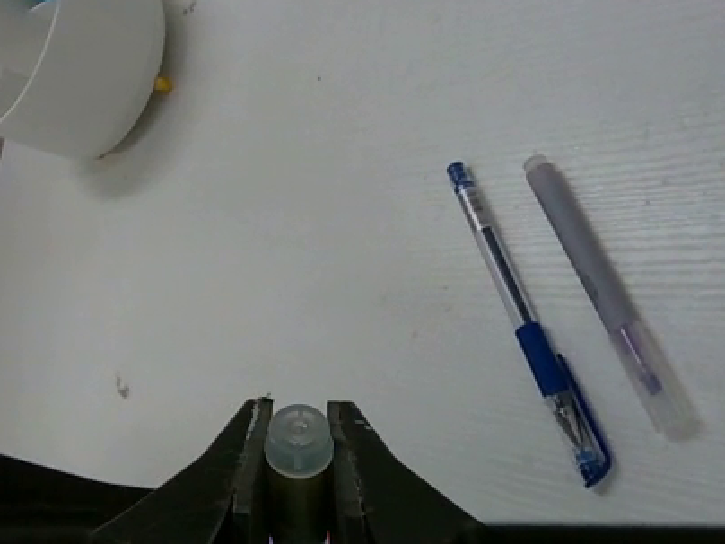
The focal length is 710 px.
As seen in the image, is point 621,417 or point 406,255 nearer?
point 621,417

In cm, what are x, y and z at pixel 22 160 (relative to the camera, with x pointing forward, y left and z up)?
(63.5, 31.5, 10.3)

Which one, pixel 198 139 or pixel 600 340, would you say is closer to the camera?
pixel 600 340

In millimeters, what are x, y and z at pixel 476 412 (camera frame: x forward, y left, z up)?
(296, -47, -59)

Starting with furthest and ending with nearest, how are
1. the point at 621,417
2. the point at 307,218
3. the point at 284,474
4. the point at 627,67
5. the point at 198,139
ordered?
1. the point at 198,139
2. the point at 307,218
3. the point at 627,67
4. the point at 621,417
5. the point at 284,474

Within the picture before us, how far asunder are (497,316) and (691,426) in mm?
84

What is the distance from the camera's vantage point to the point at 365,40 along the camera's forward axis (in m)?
0.384

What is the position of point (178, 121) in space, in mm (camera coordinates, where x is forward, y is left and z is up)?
(481, 126, 103)

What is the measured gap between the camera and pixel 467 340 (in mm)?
306

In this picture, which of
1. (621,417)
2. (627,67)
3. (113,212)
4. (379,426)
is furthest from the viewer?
(113,212)

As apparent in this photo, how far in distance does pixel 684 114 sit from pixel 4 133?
40.4 cm

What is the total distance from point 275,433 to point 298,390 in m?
0.246

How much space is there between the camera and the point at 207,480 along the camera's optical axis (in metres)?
0.094

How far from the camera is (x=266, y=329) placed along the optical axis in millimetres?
385

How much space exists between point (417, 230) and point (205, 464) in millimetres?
243

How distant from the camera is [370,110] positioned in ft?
1.214

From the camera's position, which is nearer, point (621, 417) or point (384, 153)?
point (621, 417)

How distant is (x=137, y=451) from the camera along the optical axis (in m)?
0.437

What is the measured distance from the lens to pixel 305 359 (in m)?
0.362

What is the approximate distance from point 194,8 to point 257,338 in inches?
9.96

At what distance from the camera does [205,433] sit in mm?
399

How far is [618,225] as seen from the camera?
0.277m

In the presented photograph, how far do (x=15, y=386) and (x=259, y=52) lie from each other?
34.4 centimetres
